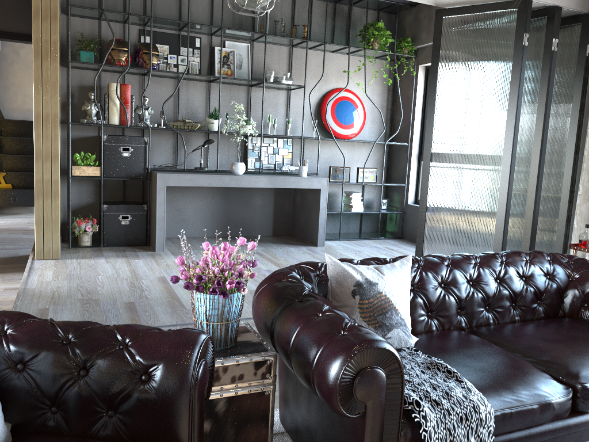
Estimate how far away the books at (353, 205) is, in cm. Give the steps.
Opposite edges: (343, 204), (362, 204)
Actual size ≈ 27.6 cm
Apparent size = 362 - 343 = 19 px
Focal length ≈ 510 px
Depth = focal length · actual size / apparent size = 510 · 27.6 / 19 = 740.8 cm
